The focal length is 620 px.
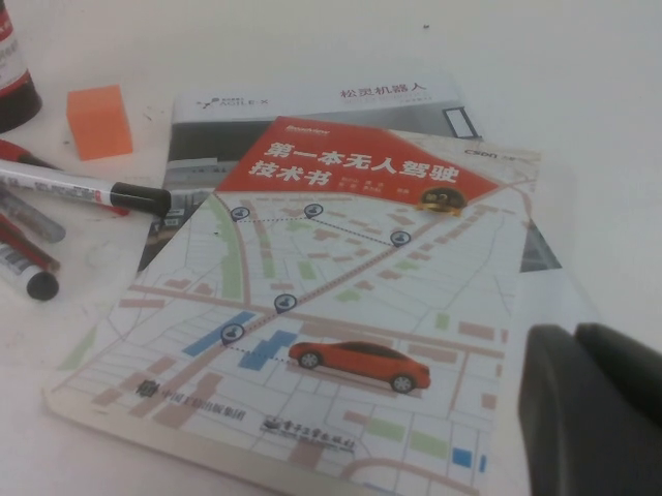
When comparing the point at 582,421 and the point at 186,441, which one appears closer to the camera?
the point at 582,421

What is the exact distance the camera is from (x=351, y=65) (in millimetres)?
525

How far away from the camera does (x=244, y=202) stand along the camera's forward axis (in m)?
0.34

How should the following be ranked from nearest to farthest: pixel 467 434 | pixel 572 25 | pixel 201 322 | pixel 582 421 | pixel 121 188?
pixel 582 421, pixel 467 434, pixel 201 322, pixel 121 188, pixel 572 25

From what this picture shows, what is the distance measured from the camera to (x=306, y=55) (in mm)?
544

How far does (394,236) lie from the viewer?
12.44 inches

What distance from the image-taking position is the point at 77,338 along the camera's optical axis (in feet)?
1.00

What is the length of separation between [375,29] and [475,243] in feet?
1.12

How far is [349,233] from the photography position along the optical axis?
32.0 centimetres

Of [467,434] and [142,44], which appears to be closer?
[467,434]

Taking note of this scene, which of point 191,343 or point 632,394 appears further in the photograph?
point 191,343

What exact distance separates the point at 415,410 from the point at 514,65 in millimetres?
364

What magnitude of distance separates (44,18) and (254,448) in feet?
1.90

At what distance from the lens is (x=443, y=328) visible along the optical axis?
0.893ft

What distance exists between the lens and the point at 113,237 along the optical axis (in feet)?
1.19

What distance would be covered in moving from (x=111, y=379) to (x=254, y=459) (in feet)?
0.25

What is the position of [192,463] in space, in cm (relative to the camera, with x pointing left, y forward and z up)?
(5.1, 24.9, -8.3)

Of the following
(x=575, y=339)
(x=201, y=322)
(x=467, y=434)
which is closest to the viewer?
(x=575, y=339)

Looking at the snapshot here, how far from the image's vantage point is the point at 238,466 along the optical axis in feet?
0.78

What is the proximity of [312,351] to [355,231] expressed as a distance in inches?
3.08

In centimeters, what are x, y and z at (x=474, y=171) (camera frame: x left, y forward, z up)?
(-8.6, 35.3, 4.8)

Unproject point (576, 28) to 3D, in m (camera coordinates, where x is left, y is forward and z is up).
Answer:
(-0.228, 0.566, 0.204)

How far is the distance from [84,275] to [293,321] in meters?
0.13
